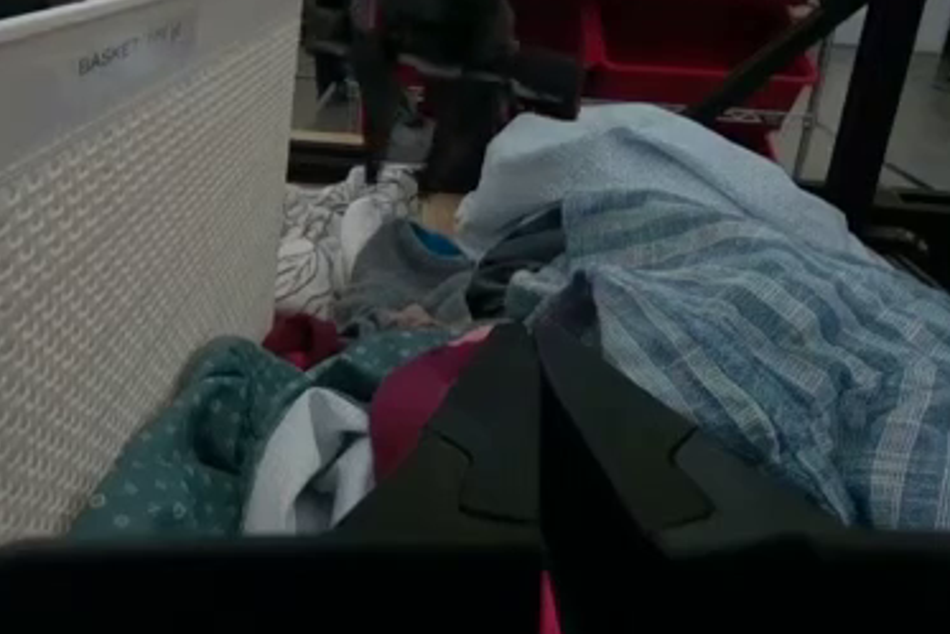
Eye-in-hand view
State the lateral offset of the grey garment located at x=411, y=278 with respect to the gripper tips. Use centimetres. left 4.1cm
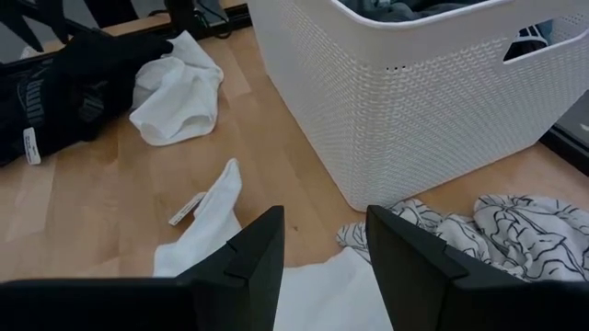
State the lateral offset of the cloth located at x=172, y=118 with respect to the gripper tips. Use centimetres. left 19.9cm
